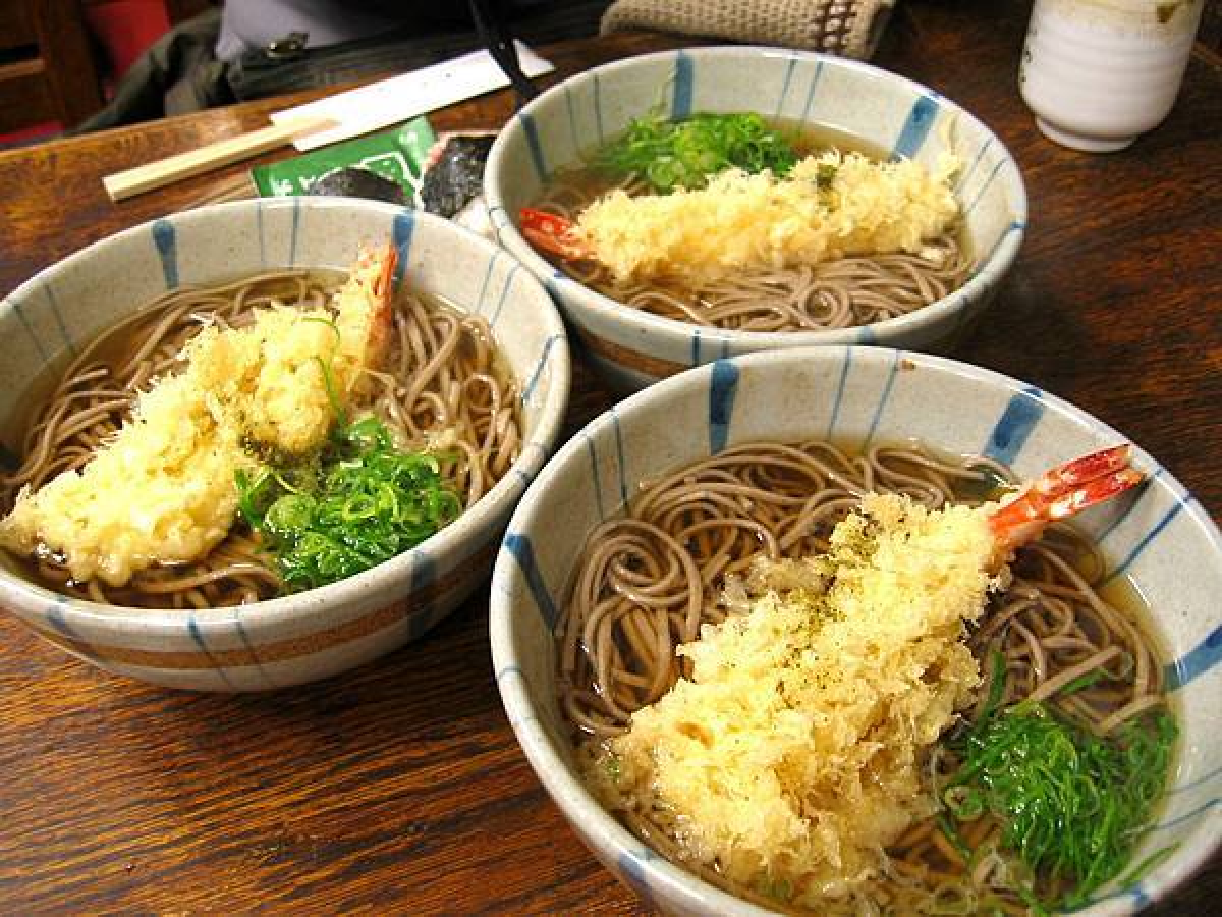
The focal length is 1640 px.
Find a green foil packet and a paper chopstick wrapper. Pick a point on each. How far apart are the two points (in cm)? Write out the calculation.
Green foil packet: at (355, 153), depth ≈ 61.3 cm
Paper chopstick wrapper: at (408, 96), depth ≈ 64.5 cm
Difference in the image plane ≈ 3.3 cm
Depth difference = 64.5 - 61.3 = 3.2 cm
Straight-line distance = sqrt(difference in the image plane^2 + depth difference^2) = sqrt(3.3^2 + 3.2^2) = 4.6 cm
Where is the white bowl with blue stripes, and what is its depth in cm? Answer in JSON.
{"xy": [779, 96], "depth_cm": 61.3}
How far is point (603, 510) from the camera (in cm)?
46.7
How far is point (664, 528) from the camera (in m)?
0.471
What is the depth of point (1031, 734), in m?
0.425
